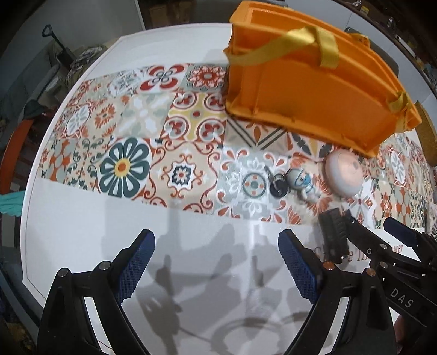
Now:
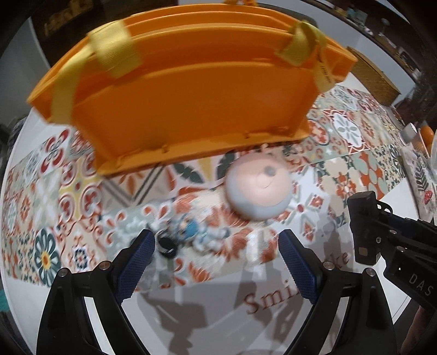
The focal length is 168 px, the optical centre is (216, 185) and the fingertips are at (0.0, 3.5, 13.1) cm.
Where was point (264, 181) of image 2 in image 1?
[352, 170]
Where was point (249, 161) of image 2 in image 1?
[344, 154]
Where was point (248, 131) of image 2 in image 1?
[344, 135]
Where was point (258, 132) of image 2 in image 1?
[349, 139]
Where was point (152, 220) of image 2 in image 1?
[271, 165]
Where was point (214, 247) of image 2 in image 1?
[311, 200]
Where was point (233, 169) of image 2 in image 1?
[336, 154]
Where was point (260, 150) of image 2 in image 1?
[348, 150]
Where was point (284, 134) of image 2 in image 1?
[362, 148]
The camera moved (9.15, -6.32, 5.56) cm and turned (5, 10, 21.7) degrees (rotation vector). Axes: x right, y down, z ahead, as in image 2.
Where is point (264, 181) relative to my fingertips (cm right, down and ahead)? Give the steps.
In image 1: (352, 170)
Lens distortion: too large to triangulate
Depth ≈ 15.2 cm
Right of the camera ≈ 4.5 cm
Down from the camera ≈ -0.4 cm
Offset = (right, down, depth) − fingertips = (4.5, -0.4, 15.2) − (0.0, 3.5, 13.1) = (4.5, -3.9, 2.1) cm
Would the fingertips close on that exact spot? no
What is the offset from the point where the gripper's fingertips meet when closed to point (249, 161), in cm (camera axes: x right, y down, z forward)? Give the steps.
In image 1: (344, 154)
Lens distortion: too large to triangulate
Depth ≈ 16.2 cm
Right of the camera = (x − centre x) × depth / focal length = (249 − 216) × 16.2 / 168 = 3.2 cm
Down from the camera = (y − centre y) × depth / focal length = (161 − 185) × 16.2 / 168 = -2.3 cm
Offset = (right, down, depth) − fingertips = (3.2, -2.3, 16.2) − (0.0, 3.5, 13.1) = (3.2, -5.8, 3.1) cm
Would the fingertips close on that exact spot? no
